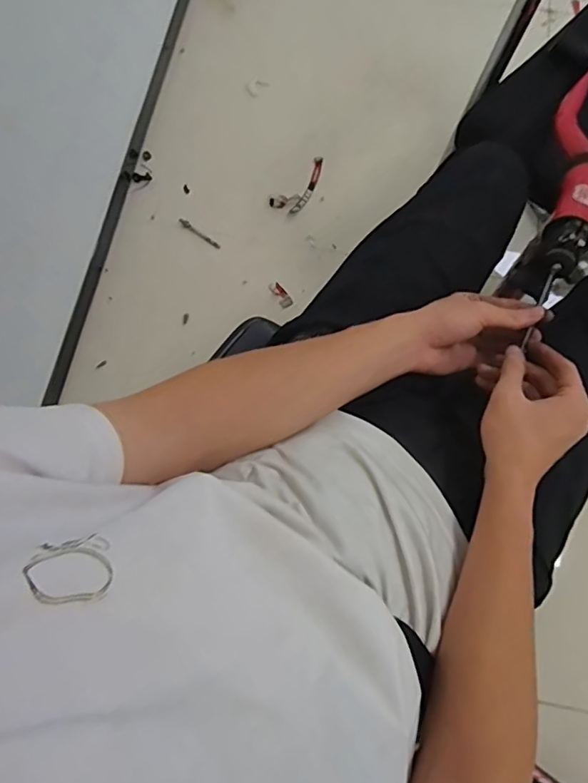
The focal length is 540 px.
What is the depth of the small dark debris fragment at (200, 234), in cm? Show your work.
Endpoints: (178, 219), (220, 247)
Physical span: about 11.1 cm
Apparent span = sqrt((220 - 178)^2 + (247 - 219)^2) = 50 px
Distance from the camera = focal length * physical span / apparent span = 540 * 11.1 / 50 = 119.9 cm
